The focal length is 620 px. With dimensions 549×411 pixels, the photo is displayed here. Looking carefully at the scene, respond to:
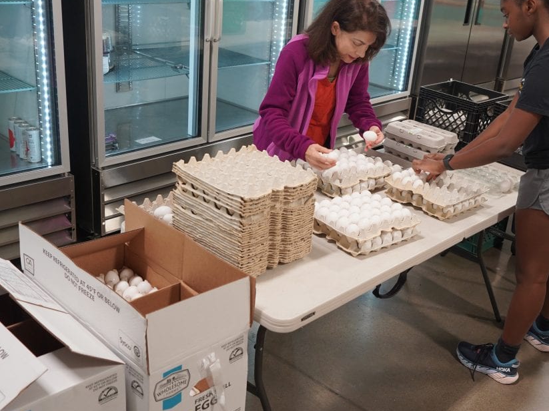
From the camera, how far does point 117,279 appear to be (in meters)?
1.88

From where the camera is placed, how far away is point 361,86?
9.32ft

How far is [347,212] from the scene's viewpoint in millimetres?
2155

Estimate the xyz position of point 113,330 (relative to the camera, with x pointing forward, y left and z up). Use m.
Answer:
(1.47, 0.37, -0.29)

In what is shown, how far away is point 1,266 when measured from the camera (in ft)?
5.52

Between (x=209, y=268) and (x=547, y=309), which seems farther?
(x=547, y=309)

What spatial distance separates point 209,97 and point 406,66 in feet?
6.54

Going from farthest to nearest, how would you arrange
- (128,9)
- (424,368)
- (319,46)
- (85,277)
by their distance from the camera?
(128,9) > (424,368) > (319,46) > (85,277)

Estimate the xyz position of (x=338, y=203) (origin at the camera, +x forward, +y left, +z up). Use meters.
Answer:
(2.24, -0.23, 0.01)

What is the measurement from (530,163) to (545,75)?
427mm

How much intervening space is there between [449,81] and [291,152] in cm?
133

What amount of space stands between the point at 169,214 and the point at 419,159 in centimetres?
120

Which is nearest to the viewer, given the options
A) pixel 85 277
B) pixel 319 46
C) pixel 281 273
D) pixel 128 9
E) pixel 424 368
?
pixel 85 277

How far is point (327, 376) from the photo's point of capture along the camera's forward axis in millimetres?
2870

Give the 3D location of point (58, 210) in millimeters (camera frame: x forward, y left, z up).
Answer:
(3248, 1108, -23)

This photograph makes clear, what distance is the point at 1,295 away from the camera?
1.66 meters

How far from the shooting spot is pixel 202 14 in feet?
11.3

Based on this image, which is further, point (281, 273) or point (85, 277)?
point (281, 273)

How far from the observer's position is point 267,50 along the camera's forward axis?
422 cm

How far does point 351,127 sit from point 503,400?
8.02ft

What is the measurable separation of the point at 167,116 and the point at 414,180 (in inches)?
80.4

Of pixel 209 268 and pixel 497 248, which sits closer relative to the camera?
pixel 209 268

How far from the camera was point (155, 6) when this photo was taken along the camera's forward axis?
3776mm
